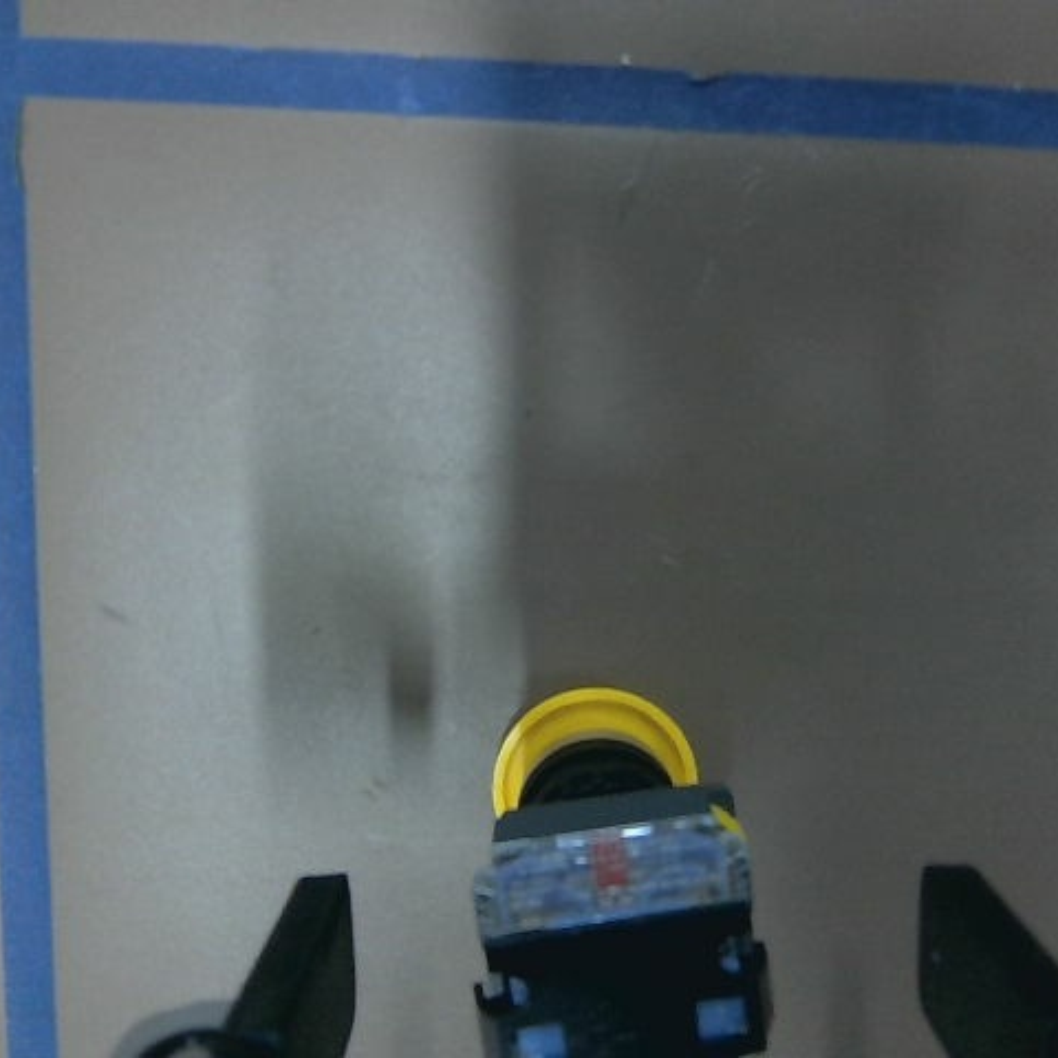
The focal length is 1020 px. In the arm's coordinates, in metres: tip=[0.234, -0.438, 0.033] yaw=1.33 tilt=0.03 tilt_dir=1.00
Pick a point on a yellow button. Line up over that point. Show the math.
Yellow button: at (598, 880)
Going straight down, the gripper lands at: (630, 899)
Offset right in the image ≈ -0.007 m
Offset up in the image ≈ 0.016 m
Image right, in the arm's axes = (cos(yaw), sin(yaw)) = (cos(1.33), sin(1.33)) = (0.238, 0.971)
Image up, in the arm's axes = (-sin(yaw), cos(yaw)) = (-0.971, 0.238)
Move = offset right * image right + offset up * image up = -0.007 * (0.238, 0.971) + 0.016 * (-0.971, 0.238) = (-0.017, -0.003) m
New position = tip + move = (0.234, -0.438) + (-0.017, -0.003) = (0.217, -0.441) m
Length of the move = sqrt((-0.017)^2 + (-0.003)^2) = 0.017 m
Lined up before the move (within 0.02 m)? 0.017 < 0.02, so yes
